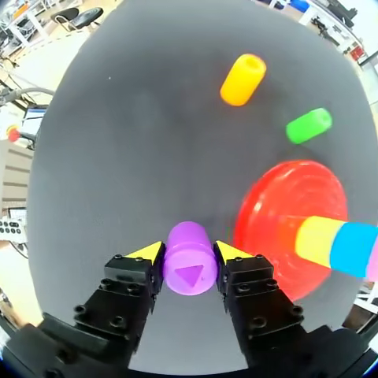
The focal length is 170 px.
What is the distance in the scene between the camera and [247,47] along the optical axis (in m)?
0.17

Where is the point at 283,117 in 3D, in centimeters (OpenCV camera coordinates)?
(11.4, -8.6, 16.6)

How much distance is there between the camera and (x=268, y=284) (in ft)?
0.20

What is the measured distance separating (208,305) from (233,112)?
21.6 cm

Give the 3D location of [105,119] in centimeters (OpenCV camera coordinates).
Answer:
(-9.0, -7.3, 15.0)

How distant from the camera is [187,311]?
0.15m

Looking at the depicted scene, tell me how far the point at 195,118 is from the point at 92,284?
0.21 metres

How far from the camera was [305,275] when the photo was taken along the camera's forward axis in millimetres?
137

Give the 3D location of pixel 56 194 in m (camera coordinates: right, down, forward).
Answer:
(-0.150, 0.007, 0.144)

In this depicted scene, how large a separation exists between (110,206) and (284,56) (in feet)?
1.08

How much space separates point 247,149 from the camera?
0.16 meters

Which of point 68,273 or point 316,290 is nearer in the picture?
point 68,273

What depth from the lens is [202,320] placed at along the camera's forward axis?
152 mm

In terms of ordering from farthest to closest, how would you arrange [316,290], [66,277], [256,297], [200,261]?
[316,290], [66,277], [200,261], [256,297]

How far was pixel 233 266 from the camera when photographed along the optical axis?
0.07m

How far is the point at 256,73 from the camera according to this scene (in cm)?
11.0

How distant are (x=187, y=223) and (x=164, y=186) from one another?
0.04 meters

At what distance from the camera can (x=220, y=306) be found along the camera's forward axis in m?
0.15

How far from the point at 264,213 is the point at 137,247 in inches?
4.83

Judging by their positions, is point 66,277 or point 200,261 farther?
point 66,277

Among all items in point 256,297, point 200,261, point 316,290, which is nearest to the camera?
point 256,297

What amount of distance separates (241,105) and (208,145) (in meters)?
0.06

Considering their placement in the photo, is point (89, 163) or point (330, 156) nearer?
point (89, 163)
